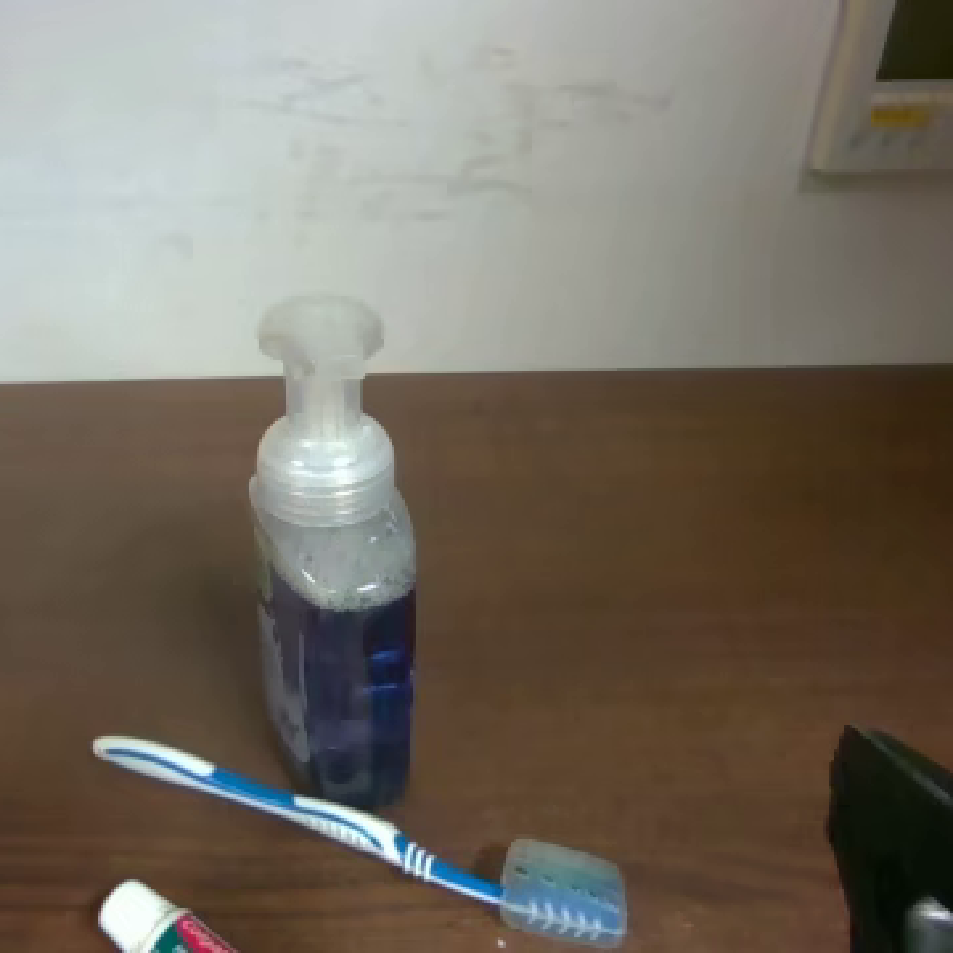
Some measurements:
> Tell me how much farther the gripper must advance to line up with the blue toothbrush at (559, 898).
4.1in.
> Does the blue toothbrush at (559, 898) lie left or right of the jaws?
Right.
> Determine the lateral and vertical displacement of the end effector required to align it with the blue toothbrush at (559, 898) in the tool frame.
Right 2.3in and down 5.7in.
